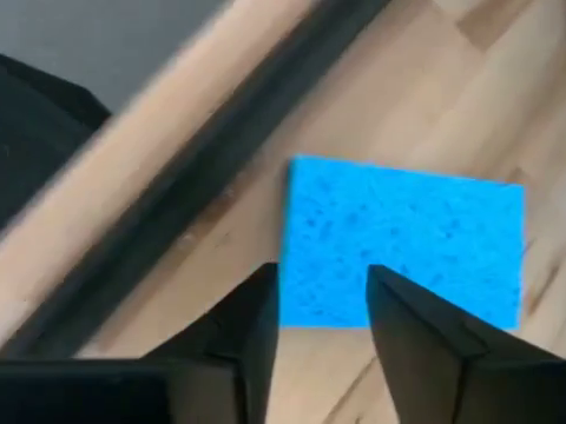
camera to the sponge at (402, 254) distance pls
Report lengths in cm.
14.0 cm
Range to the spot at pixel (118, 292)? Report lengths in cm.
12.8 cm
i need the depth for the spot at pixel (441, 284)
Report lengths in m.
0.144 m
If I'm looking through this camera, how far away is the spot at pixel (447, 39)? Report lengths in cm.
16.1 cm
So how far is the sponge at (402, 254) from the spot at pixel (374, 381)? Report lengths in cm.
5.6 cm
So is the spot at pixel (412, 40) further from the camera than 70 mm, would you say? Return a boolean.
true
